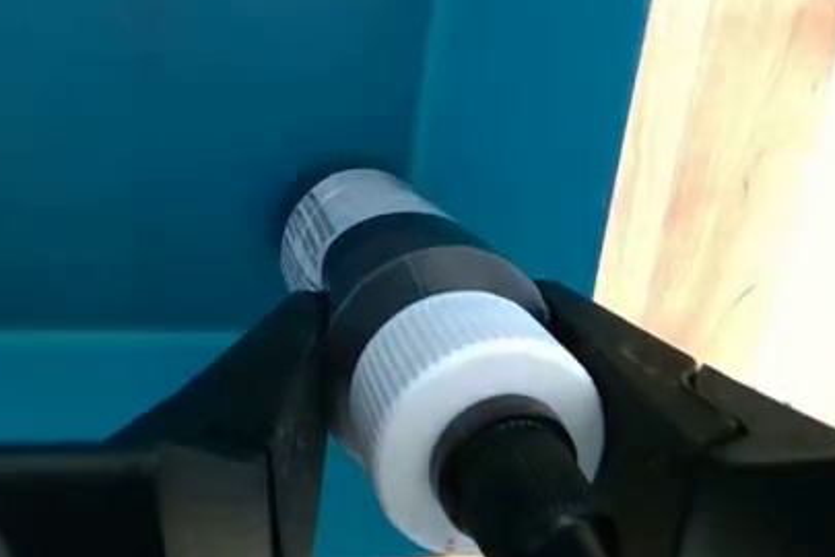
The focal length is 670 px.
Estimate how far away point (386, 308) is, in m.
0.09
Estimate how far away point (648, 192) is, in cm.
17.5
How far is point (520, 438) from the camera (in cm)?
7.4
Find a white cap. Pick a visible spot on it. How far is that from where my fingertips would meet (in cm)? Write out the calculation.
Where the fingertips would meet: at (433, 309), depth ≈ 10.9 cm
White cap: at (460, 351), depth ≈ 7.7 cm
Ahead = object depth − fingertip depth = 7.7 − 10.9 = -3.2 cm
Right of the fingertips ≈ 0.0 cm
Down from the fingertips ≈ -0.1 cm
Distance = √(ahead² + right² + down²) = √((-3.2)² + 0.0² + (-0.1)²) = 3.2 cm
